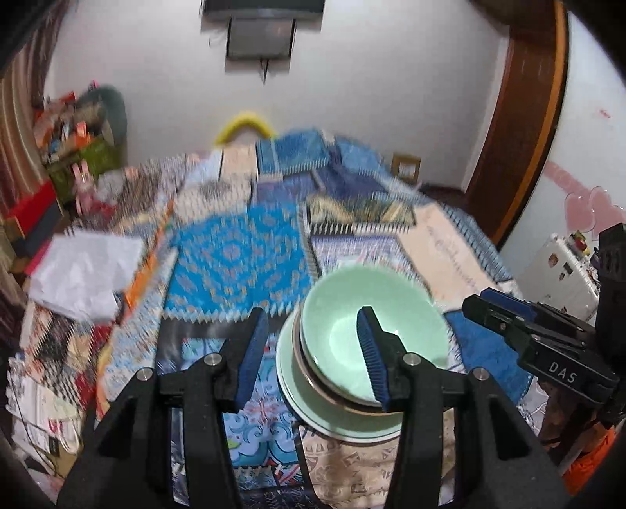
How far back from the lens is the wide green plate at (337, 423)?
18.8 centimeters
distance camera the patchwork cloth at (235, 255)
38.4 centimeters
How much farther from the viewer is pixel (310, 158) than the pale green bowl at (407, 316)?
56.8 centimeters
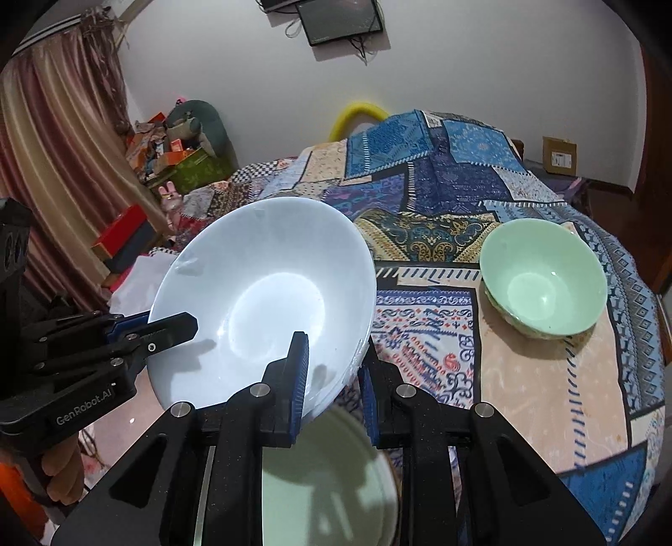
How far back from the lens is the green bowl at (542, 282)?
21.7 centimeters
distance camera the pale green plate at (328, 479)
15.1 centimeters
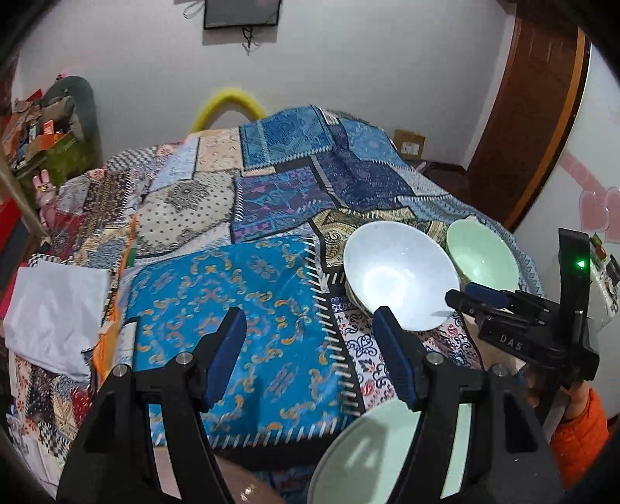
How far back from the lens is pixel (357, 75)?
120.1 centimeters
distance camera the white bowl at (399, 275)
29.7 centimeters
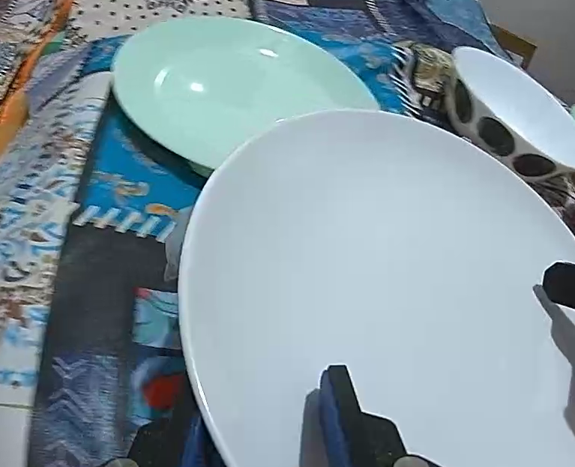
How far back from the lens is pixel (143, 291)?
19.2 centimeters
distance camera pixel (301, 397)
12.2 centimeters
